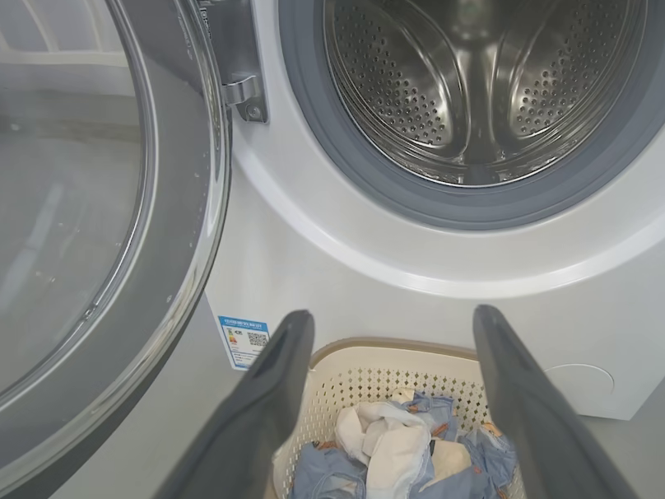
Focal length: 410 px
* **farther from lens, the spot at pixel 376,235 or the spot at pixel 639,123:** the spot at pixel 376,235
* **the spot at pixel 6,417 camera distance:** 19.5cm
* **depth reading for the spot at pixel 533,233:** 36.9cm
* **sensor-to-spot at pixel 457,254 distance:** 40.6cm
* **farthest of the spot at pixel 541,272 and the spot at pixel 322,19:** the spot at pixel 541,272
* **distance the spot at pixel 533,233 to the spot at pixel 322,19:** 26.4cm
